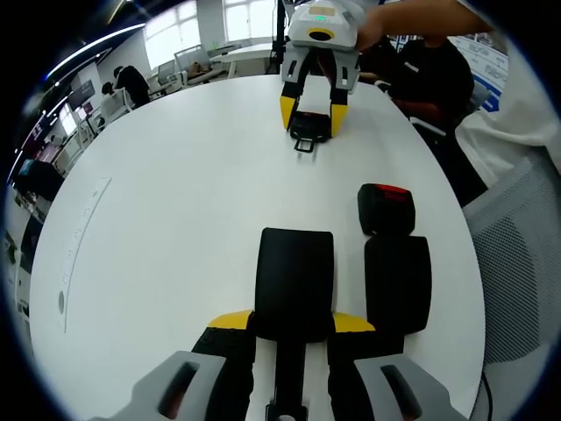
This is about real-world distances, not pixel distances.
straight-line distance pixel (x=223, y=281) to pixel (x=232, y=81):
56 centimeters.
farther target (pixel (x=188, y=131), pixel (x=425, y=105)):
Pixel (x=425, y=105).
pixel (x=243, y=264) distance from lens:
15 centimeters.
